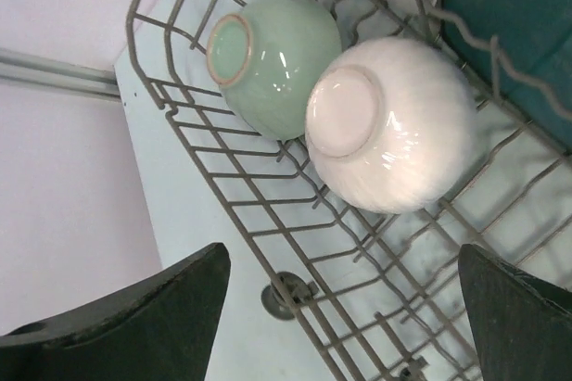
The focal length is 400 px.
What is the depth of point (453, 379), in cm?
26.7
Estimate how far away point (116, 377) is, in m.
0.077
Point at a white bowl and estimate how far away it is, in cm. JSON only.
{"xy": [391, 108], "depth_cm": 22.2}
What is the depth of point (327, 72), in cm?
24.7
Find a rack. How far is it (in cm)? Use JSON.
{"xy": [359, 266], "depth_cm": 32.1}
